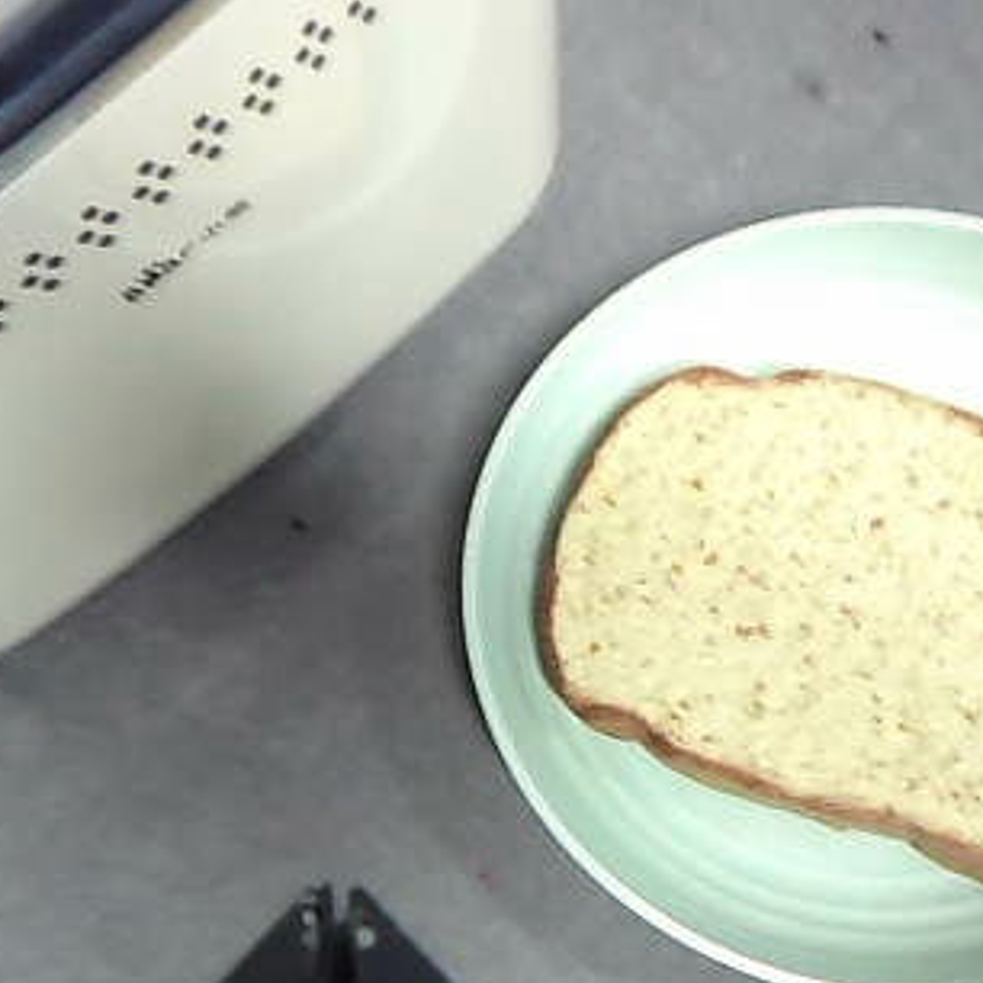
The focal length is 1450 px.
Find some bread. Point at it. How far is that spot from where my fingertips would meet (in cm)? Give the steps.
Where the fingertips would meet: pixel (335, 938), depth ~ 13.3 cm
Bread: pixel (872, 608), depth ~ 36.2 cm
Forward = object depth - fingertip depth = 36.2 - 13.3 = 22.9 cm
Right of the fingertips ~ 13.3 cm
Down from the fingertips ~ -3.6 cm
Total distance = sqrt(forward**2 + right**2 + down**2) = sqrt(22.9**2 + 13.3**2 + (-3.6)**2) = 26.7 cm
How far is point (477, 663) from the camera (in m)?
0.374
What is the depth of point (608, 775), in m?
0.374
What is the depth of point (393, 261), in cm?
34.9
